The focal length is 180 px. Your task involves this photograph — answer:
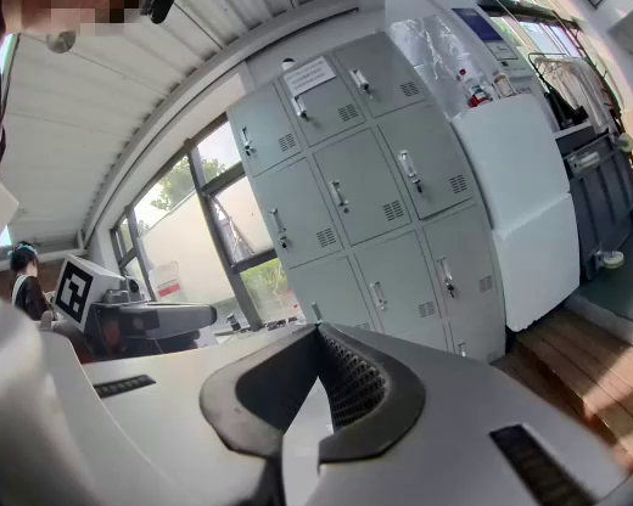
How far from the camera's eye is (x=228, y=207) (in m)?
1.609

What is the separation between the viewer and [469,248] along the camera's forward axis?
630 millimetres

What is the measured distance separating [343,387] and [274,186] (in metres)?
0.784

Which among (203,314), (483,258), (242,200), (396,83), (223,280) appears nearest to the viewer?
(203,314)

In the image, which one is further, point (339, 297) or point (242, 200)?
point (242, 200)

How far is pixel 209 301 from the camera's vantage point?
6.233 feet

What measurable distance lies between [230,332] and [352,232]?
184.5 cm

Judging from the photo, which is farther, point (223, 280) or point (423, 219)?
point (223, 280)

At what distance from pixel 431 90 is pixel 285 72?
0.669m

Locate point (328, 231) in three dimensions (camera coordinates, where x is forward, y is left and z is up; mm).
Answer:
(749, -47, 87)

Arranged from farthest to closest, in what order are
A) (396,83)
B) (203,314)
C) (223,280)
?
(223,280) > (396,83) > (203,314)

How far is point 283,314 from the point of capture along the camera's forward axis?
1737 millimetres

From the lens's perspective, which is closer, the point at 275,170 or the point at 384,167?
the point at 384,167

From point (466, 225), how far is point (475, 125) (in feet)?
1.365

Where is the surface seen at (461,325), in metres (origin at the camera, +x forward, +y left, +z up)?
(0.705, -0.674, -0.360)

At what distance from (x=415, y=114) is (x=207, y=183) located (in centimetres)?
178.4

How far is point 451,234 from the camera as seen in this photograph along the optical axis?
0.636 meters

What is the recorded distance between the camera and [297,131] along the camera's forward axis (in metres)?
0.678

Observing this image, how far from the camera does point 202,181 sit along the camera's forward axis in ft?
5.237

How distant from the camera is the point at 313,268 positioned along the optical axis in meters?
0.799

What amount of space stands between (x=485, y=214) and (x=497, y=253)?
18.8 cm

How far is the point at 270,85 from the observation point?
64.8 centimetres

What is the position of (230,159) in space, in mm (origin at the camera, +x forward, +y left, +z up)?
(1479, 802, 837)
